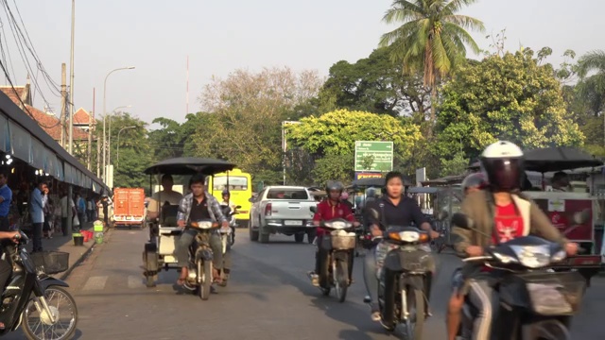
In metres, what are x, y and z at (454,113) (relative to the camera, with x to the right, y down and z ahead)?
(7.34, -2.72, 43.81)

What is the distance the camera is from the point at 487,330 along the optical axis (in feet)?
18.6

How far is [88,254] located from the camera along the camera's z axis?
24.7m

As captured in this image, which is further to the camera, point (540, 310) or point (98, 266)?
point (98, 266)

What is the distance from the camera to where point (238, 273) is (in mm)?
17984

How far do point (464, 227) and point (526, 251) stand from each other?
0.73 meters

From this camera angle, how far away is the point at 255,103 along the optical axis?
236 feet

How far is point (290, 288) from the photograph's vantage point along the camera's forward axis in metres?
14.9

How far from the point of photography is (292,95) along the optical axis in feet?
241

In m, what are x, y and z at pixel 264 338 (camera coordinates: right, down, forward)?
(-0.40, 1.77, 9.52)

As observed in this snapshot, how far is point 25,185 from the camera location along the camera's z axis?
108 feet

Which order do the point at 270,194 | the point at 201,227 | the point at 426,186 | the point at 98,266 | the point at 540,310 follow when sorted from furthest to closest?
the point at 426,186 > the point at 270,194 > the point at 98,266 > the point at 201,227 > the point at 540,310

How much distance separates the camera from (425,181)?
37.7m

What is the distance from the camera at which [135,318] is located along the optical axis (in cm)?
1118

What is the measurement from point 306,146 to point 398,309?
175 feet

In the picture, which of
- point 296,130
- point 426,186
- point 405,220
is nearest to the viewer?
point 405,220

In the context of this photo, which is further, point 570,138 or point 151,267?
point 570,138

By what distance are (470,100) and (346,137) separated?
19694 millimetres

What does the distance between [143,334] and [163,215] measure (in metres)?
5.71

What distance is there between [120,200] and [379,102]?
26846 mm

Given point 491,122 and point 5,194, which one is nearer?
point 5,194

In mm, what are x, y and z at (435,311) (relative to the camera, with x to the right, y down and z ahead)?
(1755, 1868, 11961)

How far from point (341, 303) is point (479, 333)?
6.96 m
